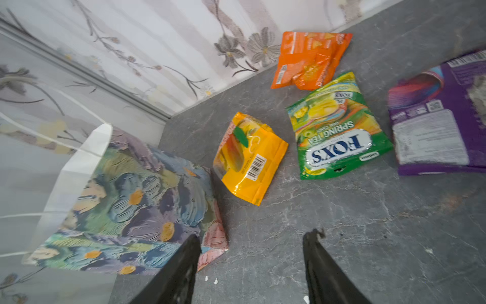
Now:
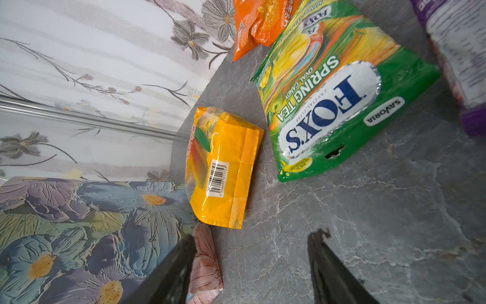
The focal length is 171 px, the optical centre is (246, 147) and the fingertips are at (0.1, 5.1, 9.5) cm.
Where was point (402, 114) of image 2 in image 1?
[375, 159]
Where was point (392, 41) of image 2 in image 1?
[379, 126]
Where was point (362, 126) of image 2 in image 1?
[358, 159]
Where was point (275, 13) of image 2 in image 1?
[313, 74]
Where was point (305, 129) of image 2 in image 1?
[326, 153]
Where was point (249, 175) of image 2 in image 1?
[274, 171]
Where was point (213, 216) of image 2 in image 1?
[243, 193]
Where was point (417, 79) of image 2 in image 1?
[385, 147]
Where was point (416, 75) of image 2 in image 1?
[385, 145]
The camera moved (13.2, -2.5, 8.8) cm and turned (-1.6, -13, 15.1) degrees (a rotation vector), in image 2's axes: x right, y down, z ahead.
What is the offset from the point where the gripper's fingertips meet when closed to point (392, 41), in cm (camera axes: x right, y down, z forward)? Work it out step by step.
In image 1: (379, 126)
Lens distortion: small
With the camera's turn undone = (379, 126) rotated by (1.6, 13, -15.1) degrees = (443, 67)
Parallax in x = 443 − 392 = 51 px
Pixels from centre = 443 − 246 = 197 px
Depth = (focal length × move right − pixels from centre × move ahead) / parallax = (171 × 13.2 − 197 × 8.8) / 51 = (2257.2 − 1733.6) / 51 = 523.6 / 51 = 10.3 cm
Right of the camera ≈ 8.7 cm
Down from the camera ≈ -5.9 cm
Offset = (right, down, depth) − fingertips = (8.7, -5.9, 10.3) − (0.1, 5.1, 9.5) = (8.6, -11.0, 0.8) cm
Between the fingers? no
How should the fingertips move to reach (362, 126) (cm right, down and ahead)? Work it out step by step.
In image 1: (358, 159)
Lens distortion: small
With the camera's turn undone = (358, 159) rotated by (1.6, 13, -15.1) degrees = (423, 115)
Parallax in x = 423 − 362 = 61 px
Pixels from centre = 423 − 246 = 177 px
Depth = (focal length × move right − pixels from centre × move ahead) / parallax = (171 × 13.2 − 177 × 8.8) / 61 = (2257.2 − 1557.6) / 61 = 699.6 / 61 = 11.5 cm
Right of the camera ≈ 7.7 cm
Down from the camera ≈ -1.3 cm
Offset = (right, down, depth) − fingertips = (7.7, -1.3, 11.5) − (0.1, 5.1, 9.5) = (7.6, -6.4, 2.0) cm
Between the fingers? no
